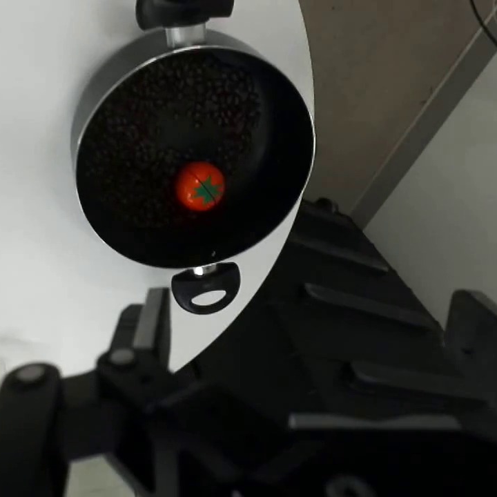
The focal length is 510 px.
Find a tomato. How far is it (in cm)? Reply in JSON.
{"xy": [200, 181], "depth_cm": 58.9}
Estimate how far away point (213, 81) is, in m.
0.554
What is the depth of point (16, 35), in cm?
48.2
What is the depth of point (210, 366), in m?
1.049
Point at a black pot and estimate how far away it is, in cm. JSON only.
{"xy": [188, 70], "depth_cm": 53.8}
